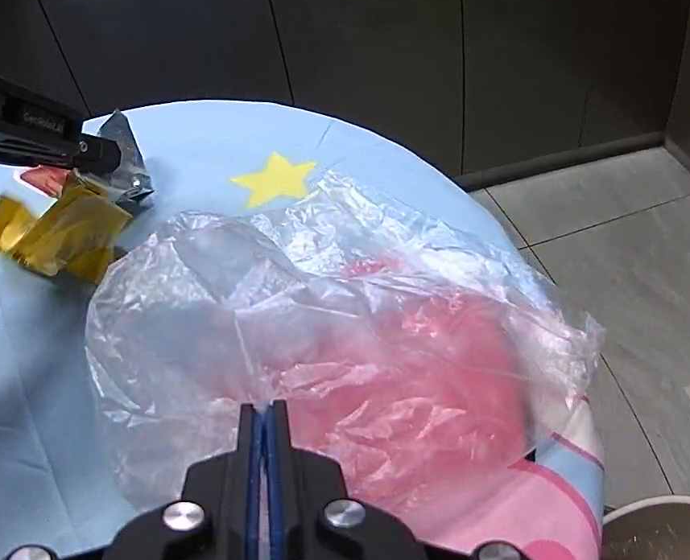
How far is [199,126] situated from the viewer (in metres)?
0.335

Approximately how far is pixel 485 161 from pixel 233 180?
35.20 inches

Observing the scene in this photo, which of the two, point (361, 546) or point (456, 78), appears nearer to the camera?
point (361, 546)

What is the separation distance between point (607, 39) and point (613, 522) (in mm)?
1040

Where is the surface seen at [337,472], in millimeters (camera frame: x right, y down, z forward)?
(-1, 39, 96)

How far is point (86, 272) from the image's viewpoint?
24.2 centimetres

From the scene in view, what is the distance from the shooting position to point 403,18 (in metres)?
0.768

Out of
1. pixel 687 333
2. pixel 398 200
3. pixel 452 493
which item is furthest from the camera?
pixel 687 333

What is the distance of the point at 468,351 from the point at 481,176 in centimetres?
99.3

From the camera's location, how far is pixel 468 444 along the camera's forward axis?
0.159 m

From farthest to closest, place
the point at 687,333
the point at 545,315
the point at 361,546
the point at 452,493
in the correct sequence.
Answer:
the point at 687,333, the point at 545,315, the point at 452,493, the point at 361,546

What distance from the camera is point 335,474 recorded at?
96 millimetres

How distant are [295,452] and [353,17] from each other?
799mm

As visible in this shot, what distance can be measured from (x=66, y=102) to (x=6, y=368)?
649mm

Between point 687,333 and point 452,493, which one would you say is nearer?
point 452,493

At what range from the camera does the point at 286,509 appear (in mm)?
81

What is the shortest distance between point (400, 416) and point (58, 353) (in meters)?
0.169

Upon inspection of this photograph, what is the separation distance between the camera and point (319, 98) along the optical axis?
0.839 metres

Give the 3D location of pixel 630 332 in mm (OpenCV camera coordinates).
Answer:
(549, 94, 829)

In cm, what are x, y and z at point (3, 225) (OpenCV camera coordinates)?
(-21.1, -3.6, 25.5)

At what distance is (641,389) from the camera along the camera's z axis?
0.751 m

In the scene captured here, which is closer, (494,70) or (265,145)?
(265,145)

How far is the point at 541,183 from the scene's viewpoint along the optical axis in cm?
111.8
